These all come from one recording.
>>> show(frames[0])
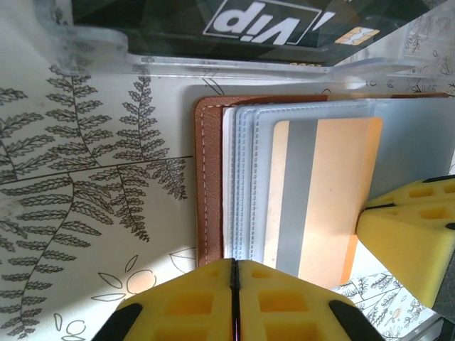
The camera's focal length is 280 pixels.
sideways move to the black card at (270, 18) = right: 0.8 cm
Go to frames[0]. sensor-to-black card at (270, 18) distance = 6.5 cm
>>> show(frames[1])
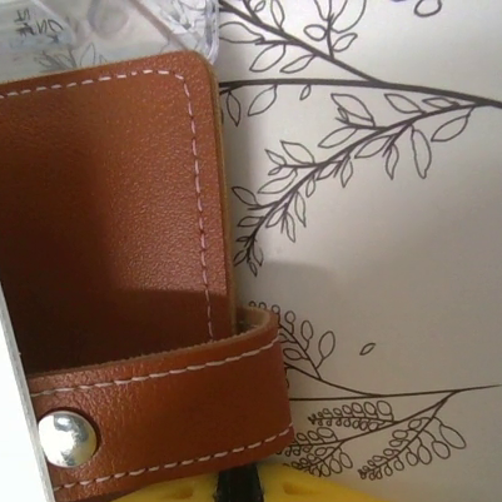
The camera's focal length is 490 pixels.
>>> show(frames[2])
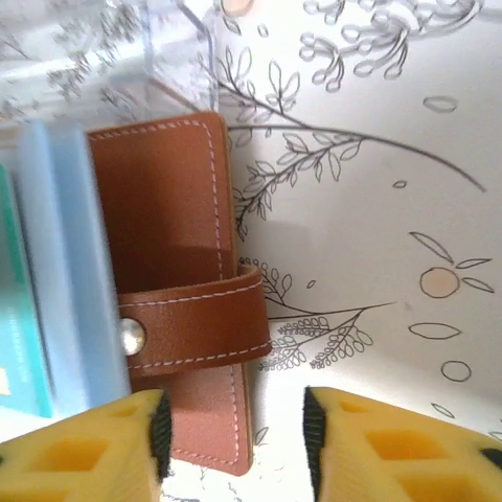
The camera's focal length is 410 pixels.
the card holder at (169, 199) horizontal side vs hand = left
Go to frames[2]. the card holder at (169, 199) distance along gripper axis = 3.5 cm
